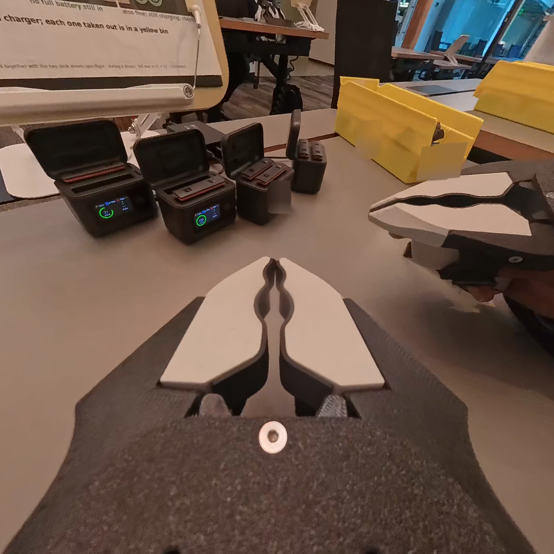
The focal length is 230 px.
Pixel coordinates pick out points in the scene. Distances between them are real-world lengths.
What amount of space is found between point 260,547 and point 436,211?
0.190 m

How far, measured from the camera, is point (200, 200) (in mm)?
231

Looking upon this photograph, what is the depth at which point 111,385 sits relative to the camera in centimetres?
6.2

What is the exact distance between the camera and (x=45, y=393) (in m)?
0.153

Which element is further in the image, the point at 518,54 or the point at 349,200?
the point at 518,54

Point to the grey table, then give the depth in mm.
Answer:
(90, 299), 200 mm

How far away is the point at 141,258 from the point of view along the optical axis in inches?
9.35

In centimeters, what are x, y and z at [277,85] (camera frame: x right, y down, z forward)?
(0.1, -170.1, 206.8)

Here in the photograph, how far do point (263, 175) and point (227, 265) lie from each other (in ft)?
0.370

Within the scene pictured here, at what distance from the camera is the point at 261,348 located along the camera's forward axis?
7.3 cm

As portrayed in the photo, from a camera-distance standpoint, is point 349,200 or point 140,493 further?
point 349,200

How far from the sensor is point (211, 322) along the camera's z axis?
83 millimetres

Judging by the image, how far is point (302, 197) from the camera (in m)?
0.353

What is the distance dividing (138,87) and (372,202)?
1.093 feet

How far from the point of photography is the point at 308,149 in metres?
0.332

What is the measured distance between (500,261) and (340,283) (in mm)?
125

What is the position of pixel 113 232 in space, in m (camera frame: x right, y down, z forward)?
(-0.180, -0.049, 0.257)

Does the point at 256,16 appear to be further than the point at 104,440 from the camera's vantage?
Yes
